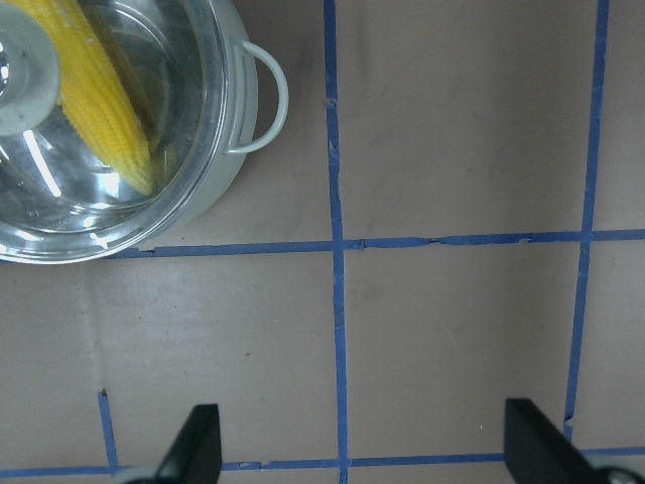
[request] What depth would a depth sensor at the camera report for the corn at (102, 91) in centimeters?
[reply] 32.8 cm.
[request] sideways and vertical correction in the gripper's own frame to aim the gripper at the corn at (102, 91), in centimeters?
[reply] Left: 16.8 cm, up: 14.4 cm.
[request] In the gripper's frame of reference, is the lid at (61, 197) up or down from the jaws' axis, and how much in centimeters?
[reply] Up: 6.9 cm.
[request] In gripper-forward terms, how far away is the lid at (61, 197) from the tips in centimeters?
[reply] 22.1 cm.
